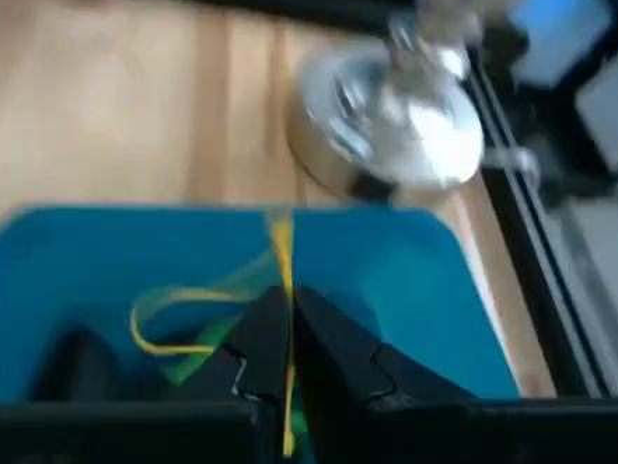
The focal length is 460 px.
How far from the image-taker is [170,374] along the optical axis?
0.19m

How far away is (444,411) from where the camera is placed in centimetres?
4.4

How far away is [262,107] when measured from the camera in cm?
31.2

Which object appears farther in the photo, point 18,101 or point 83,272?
point 18,101

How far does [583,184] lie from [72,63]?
5.231 ft

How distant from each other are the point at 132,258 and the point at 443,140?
197 mm

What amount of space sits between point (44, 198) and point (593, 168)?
1.70m

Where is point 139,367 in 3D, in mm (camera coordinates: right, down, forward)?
(-74, 59, 192)

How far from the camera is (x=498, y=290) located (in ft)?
0.94

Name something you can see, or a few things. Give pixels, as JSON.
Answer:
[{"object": "yellow rubber band", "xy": [280, 257]}]

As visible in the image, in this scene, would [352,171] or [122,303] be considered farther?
[352,171]

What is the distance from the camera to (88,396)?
159mm

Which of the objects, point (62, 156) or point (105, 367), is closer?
point (105, 367)

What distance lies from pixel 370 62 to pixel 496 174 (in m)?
0.12

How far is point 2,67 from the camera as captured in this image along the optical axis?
0.26 m

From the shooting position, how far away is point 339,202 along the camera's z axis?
28.6 cm

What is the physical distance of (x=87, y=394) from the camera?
159 mm

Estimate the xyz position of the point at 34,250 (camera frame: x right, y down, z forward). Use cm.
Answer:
(-10.0, 0.7, 15.5)
